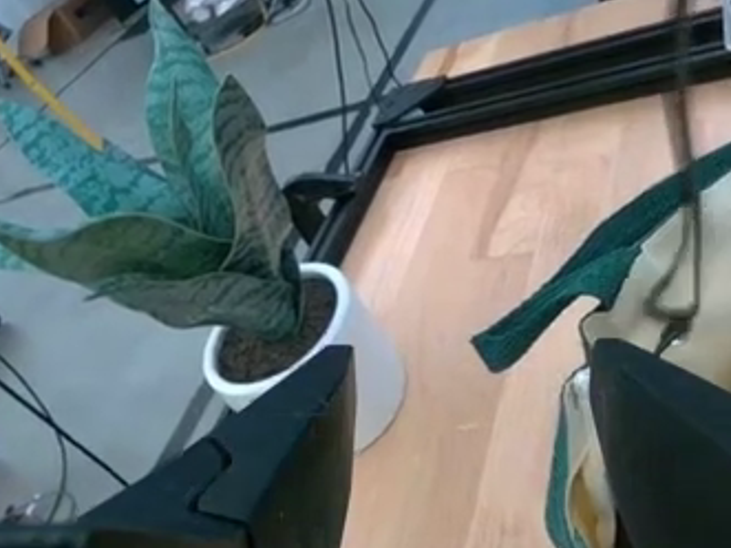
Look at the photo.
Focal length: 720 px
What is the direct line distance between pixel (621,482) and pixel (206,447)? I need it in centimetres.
A string stretched from pixel (621,482) to pixel (206,447) would measure 5.4 cm.

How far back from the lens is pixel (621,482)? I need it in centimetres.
From the viewpoint of this photo, pixel (621,482) is 9.3 cm away.

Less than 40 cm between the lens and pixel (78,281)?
yes

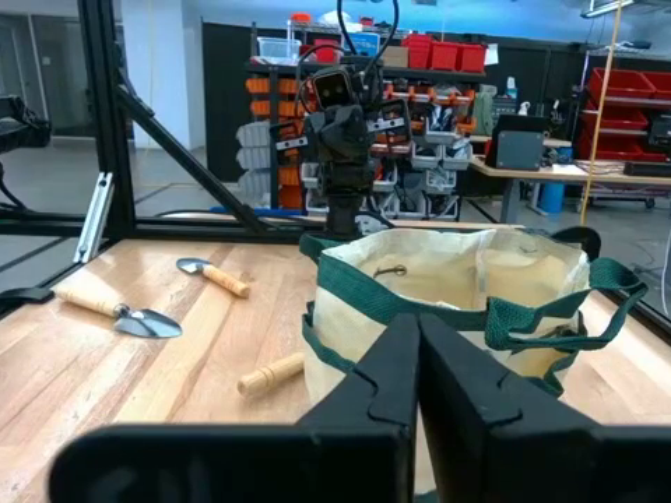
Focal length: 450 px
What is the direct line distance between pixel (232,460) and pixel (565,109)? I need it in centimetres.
A string stretched from pixel (232,460) to pixel (565,109) would measure 537.5 cm.

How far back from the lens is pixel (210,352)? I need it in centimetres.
From the viewpoint of this photo, pixel (210,352) is 45.3 cm away.

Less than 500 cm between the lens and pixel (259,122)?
yes

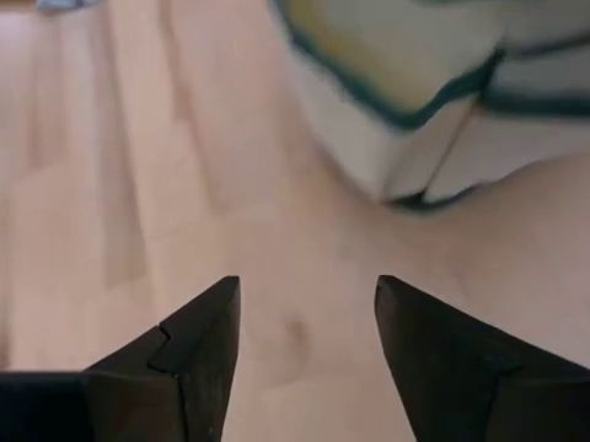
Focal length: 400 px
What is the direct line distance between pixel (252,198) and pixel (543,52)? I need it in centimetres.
A string stretched from pixel (252,198) to pixel (543,52) would measure 15.8 cm.

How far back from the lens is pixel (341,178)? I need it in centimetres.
From the viewpoint of this photo, pixel (341,178) is 22.3 cm away.

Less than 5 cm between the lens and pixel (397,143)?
no

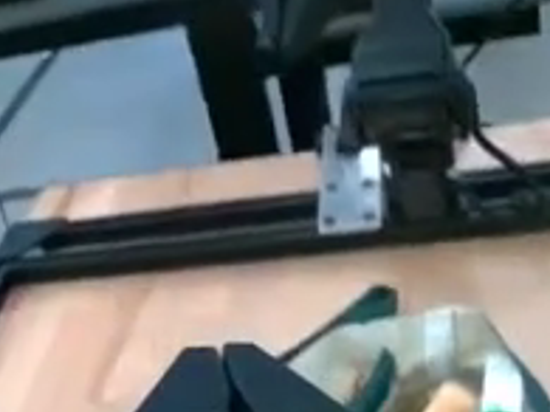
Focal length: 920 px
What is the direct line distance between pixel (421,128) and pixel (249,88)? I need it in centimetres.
A string stretched from pixel (421,128) to pixel (249,88) would measure 39.5 cm.

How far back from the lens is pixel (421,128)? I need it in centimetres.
From the viewpoint of this photo, pixel (421,128) is 71.4 cm away.

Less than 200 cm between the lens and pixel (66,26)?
yes

